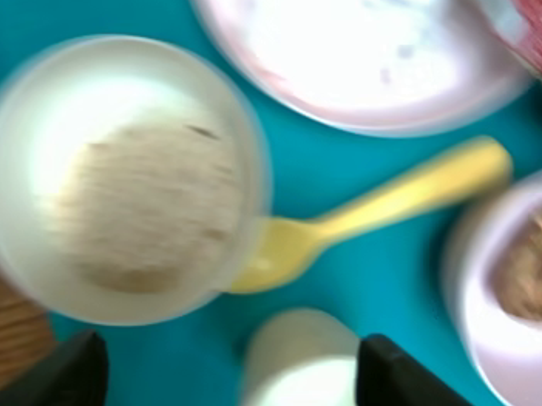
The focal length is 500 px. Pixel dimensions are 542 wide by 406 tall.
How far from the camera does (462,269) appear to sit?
240 mm

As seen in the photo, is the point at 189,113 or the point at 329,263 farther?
the point at 329,263

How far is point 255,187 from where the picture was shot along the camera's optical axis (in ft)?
0.685

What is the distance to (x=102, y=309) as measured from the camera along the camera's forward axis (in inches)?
8.39

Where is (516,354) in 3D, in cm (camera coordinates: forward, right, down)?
(26.1, 12.1, 7.5)

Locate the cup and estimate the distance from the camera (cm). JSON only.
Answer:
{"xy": [301, 391], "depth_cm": 18.5}

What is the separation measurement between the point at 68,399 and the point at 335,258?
0.661 ft

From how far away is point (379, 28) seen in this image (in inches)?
9.75

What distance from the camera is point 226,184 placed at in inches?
9.38

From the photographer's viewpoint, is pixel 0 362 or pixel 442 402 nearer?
pixel 442 402

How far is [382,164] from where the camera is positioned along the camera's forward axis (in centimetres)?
26.2

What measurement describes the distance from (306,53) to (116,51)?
9.3cm

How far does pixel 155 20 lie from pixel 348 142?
0.114 m

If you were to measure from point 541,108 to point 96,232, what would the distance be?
233 millimetres

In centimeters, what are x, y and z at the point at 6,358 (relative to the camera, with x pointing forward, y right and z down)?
(25.3, -13.7, 8.1)

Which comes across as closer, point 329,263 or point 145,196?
point 145,196

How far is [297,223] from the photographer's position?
25.0cm

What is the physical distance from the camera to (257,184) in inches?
8.10
